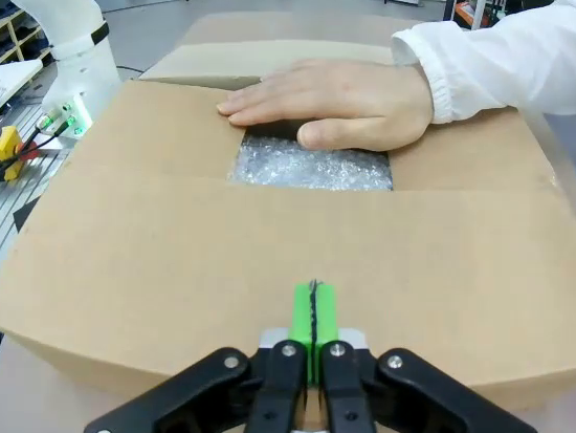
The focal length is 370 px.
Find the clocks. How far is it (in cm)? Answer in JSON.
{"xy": [313, 164], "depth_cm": 25.1}
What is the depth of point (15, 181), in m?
0.583
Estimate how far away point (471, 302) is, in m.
0.155
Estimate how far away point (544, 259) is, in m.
0.168
